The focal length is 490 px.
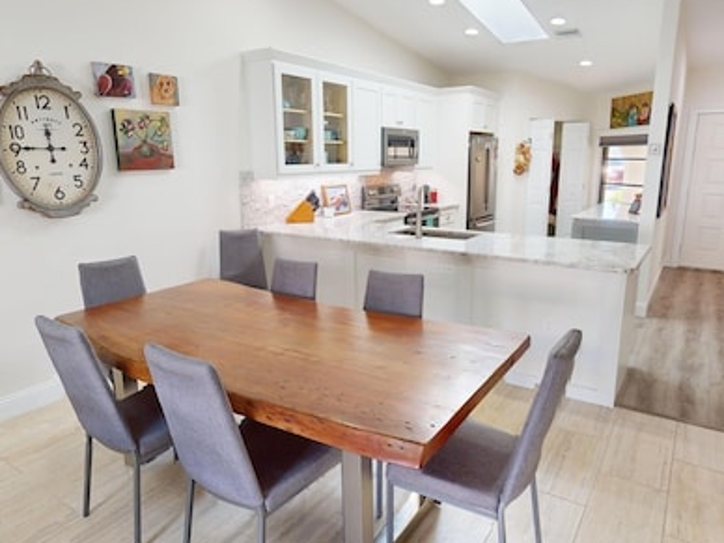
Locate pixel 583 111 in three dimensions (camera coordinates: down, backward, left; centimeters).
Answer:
(-262, -768, -362)

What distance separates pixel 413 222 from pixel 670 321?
100 inches

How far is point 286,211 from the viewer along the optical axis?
4284 mm

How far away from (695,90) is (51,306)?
7.07m

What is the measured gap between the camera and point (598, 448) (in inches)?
93.8

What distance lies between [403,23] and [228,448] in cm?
455

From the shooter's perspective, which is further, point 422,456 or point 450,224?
point 450,224

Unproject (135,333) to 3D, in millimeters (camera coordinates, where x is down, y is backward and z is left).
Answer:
(252, -2072, 932)

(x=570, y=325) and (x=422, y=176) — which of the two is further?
(x=422, y=176)

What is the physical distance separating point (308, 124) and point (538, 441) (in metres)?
3.23

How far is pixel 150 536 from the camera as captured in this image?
6.46 feet

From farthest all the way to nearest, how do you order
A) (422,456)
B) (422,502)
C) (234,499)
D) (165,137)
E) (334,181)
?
(334,181) → (165,137) → (422,502) → (234,499) → (422,456)

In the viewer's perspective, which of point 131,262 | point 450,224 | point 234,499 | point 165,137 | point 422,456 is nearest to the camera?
point 422,456

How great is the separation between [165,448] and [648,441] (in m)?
2.28

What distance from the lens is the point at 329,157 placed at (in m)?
4.27

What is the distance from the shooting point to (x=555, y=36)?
188 inches

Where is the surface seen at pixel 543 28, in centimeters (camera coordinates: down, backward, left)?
(-237, -460, -178)

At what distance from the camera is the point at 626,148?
7.46m

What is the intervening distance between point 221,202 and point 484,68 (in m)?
4.22

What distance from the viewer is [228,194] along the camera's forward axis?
382 centimetres

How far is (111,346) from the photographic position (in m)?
1.96

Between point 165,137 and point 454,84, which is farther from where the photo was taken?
point 454,84

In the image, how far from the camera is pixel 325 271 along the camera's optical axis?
3.81 meters
